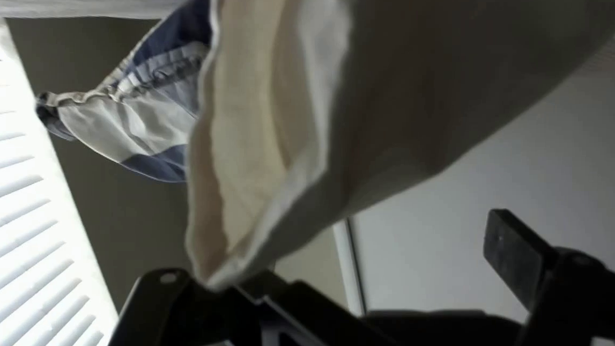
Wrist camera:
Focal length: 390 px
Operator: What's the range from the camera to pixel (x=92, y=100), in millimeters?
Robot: approximately 382 mm
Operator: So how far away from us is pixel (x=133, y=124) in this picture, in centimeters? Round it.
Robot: approximately 38 cm
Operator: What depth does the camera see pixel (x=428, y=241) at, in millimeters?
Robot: approximately 775 mm
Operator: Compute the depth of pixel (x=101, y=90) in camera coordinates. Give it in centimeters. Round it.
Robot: approximately 38 cm
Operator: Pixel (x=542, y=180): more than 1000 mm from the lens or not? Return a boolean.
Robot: false
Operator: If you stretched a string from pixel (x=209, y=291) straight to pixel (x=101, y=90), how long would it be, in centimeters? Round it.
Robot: approximately 34 cm
